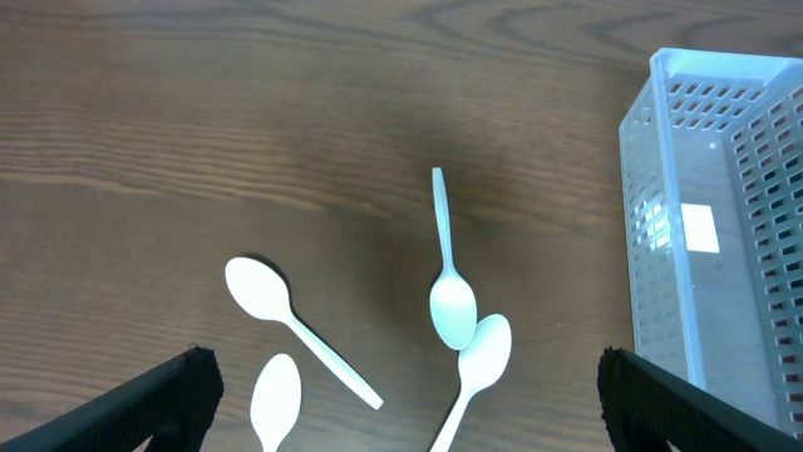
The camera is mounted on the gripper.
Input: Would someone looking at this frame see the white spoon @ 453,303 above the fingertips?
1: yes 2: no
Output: 1: yes
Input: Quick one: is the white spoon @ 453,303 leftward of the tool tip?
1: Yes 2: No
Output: 2: No
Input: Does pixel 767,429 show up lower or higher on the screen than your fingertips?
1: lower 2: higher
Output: 1: lower
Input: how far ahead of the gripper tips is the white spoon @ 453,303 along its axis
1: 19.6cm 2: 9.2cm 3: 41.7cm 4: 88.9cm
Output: 1: 19.6cm
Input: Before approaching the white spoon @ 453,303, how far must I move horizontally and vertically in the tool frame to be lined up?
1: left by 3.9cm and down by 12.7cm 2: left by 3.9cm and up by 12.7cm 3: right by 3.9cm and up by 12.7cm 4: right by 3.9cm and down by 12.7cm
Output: 4: right by 3.9cm and down by 12.7cm
